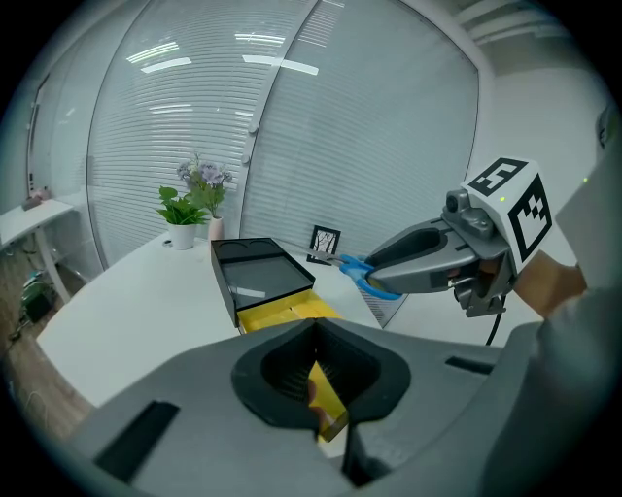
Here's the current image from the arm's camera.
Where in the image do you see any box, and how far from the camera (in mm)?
x=273, y=315, 312 mm
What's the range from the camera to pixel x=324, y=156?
Approximately 496 mm
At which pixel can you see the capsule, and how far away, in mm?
I can't tell, because I don't see any capsule.
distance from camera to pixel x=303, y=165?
Approximately 501 mm
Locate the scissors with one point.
x=362, y=271
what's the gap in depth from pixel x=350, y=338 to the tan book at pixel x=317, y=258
The camera can't see the tan book from here.
